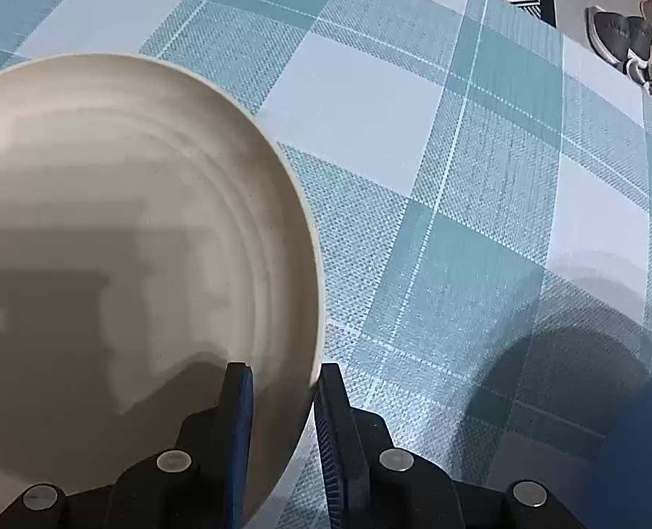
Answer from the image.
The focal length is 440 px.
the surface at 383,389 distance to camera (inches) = 6.8
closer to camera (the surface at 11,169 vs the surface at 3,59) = surface at 11,169
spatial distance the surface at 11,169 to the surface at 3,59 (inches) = 4.1
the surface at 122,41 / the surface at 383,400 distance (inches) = 9.0
